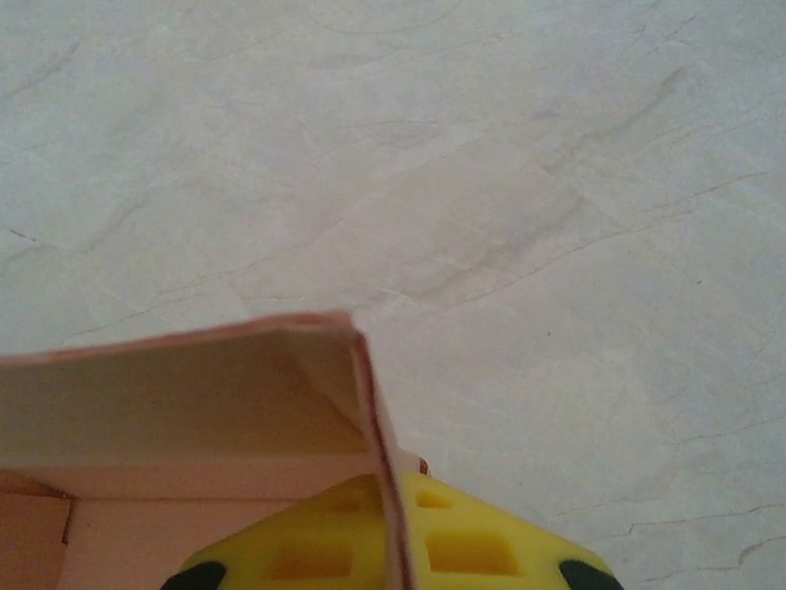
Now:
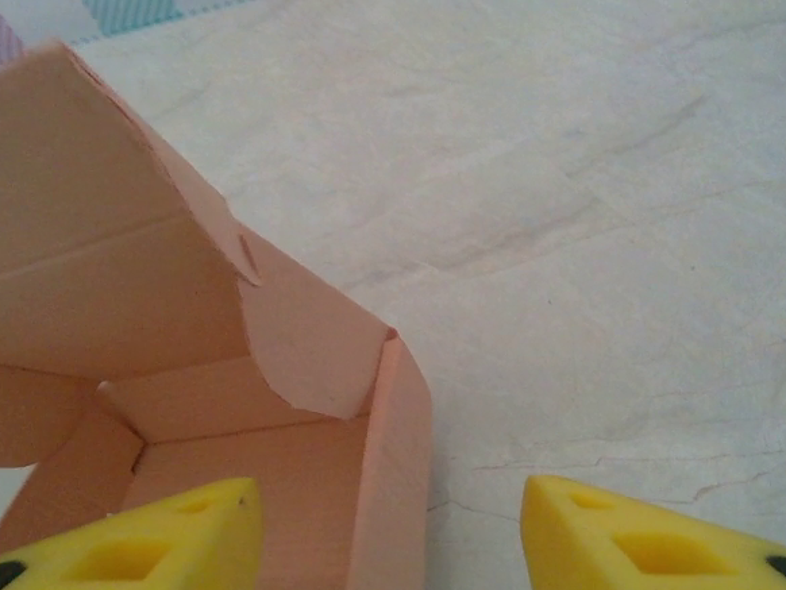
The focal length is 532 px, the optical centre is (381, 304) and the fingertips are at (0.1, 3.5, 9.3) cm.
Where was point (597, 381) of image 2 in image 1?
[615, 429]
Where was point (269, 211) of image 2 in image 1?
[186, 228]
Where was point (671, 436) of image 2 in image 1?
[704, 489]
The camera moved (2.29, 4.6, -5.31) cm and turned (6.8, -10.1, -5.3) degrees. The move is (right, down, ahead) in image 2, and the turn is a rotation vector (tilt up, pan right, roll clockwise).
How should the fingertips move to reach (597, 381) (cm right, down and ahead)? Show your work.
In image 1: (615, 429)
Lens distortion: small
With the camera's turn undone = (615, 429) rotated by (-6.8, 10.1, 5.3) degrees = (732, 544)
Disparity in y = 544 - 381 = 163 px
Pixels from centre = 544 - 304 = 240 px
Depth = (focal length · move down - pixels from centre · move ahead) / disparity = (532 · 4.6 - 240 · (-5.31)) / 163 = (2447.2 - (-1274.4)) / 163 = 3721.6 / 163 = 22.8 cm
Right of the camera = (x - centre x) · depth / focal length = (597 - 381) · 22.8 / 532 = 9.3 cm
Down from the camera = (y - centre y) · depth / focal length = (381 - 304) · 22.8 / 532 = 3.3 cm
Offset = (right, down, depth) - fingertips = (9.3, 3.3, 22.8) - (0.1, 3.5, 9.3) = (9.2, -0.2, 13.5) cm
Would the fingertips close on that exact spot? no
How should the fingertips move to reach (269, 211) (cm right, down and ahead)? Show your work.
In image 1: (186, 228)
Lens distortion: small
With the camera's turn undone = (186, 228) rotated by (-6.8, 10.1, 5.3) degrees = (293, 281)
Disparity in y = 281 - 211 = 70 px
Pixels from centre = 281 - 304 = -23 px
Depth = (focal length · move down - pixels from centre · move ahead) / disparity = (532 · 4.6 - (-23) · (-5.31)) / 70 = (2447.2 - 122.13) / 70 = 2325.07 / 70 = 33.2 cm
Right of the camera = (x - centre x) · depth / focal length = (269 - 381) · 33.2 / 532 = -7.0 cm
Down from the camera = (y - centre y) · depth / focal length = (211 - 304) · 33.2 / 532 = -5.8 cm
Offset = (right, down, depth) - fingertips = (-7.0, -5.8, 33.2) - (0.1, 3.5, 9.3) = (-7.1, -9.3, 23.9) cm
Would the fingertips close on that exact spot? no
